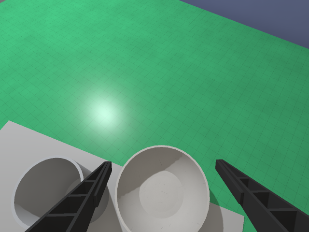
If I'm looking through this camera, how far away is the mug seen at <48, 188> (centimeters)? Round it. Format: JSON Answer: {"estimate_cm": 24}
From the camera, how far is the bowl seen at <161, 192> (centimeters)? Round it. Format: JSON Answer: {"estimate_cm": 28}
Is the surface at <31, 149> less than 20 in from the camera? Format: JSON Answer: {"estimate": true}
